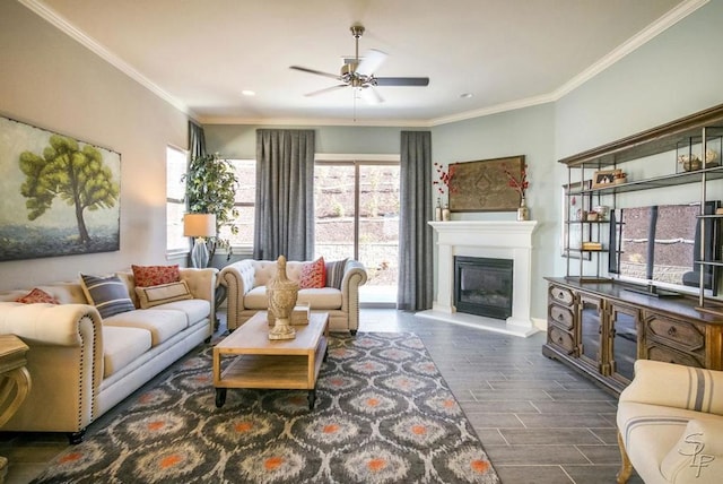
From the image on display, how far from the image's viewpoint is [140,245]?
13.5ft

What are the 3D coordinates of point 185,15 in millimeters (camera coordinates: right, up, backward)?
(-1397, 1801, -2797)

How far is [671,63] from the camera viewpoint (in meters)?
2.84

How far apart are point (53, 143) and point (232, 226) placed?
2439 millimetres

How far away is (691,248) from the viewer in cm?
240

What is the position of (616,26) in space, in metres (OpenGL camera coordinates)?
(2.13, 1.80, -2.93)

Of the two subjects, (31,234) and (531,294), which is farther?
(531,294)

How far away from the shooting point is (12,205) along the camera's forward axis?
2.57 m

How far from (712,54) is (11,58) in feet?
16.5

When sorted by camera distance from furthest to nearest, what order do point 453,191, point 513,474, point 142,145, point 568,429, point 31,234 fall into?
point 453,191 > point 142,145 > point 31,234 > point 568,429 > point 513,474

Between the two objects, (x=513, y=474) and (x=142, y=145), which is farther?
(x=142, y=145)

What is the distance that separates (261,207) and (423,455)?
4300mm

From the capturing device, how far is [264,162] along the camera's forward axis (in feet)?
17.8

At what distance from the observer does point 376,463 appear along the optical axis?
6.23 ft

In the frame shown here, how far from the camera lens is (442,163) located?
5434 millimetres

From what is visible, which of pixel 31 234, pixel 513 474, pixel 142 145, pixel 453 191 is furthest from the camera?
pixel 453 191

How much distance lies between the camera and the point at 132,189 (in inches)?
155

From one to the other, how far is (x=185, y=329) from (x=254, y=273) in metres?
1.52

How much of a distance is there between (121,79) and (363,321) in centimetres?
396

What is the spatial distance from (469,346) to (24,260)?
161 inches

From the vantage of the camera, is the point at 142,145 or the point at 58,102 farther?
the point at 142,145

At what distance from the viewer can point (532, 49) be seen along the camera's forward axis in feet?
10.9

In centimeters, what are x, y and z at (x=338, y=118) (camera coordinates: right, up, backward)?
(-36, 190, -541)
